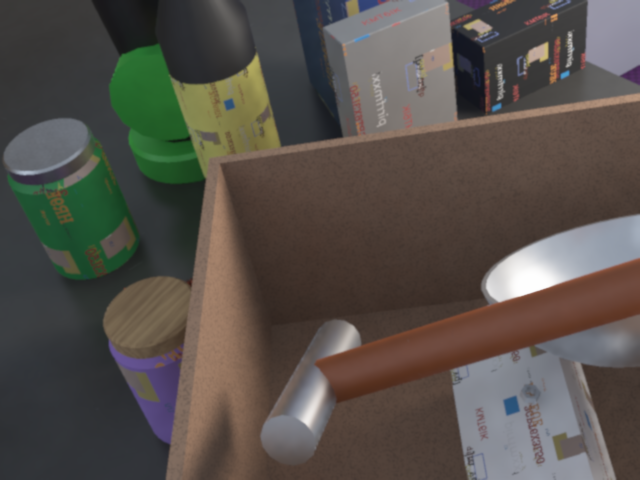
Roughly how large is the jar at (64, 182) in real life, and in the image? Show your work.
Real span ≈ 14.2 cm
Edge pixels: (36, 125), (109, 273)
Span in pixels = √((109 - 36)² + (273 - 125)²) = 165 px
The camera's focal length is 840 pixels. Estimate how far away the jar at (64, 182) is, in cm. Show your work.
Depth = focal length × real span / span in pixels = 840 × 14.2 / 165 = 72.3 cm
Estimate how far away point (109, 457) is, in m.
0.616
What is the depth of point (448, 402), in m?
0.596
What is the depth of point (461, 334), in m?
0.406
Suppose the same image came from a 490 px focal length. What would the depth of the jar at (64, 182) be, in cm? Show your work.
Depth = focal length × real span / span in pixels = 490 × 14.2 / 165 = 42.2 cm
